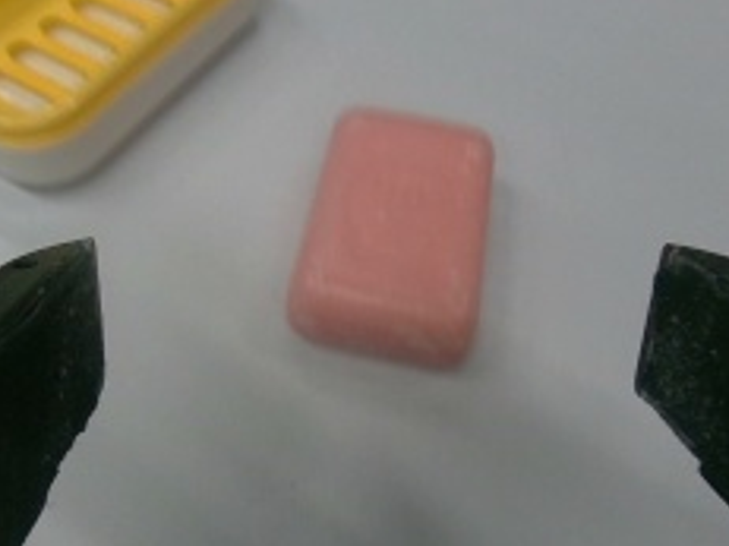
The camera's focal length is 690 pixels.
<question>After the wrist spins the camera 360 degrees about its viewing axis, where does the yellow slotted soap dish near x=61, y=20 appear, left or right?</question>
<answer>left</answer>
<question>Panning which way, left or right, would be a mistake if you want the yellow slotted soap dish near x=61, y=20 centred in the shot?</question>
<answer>right</answer>
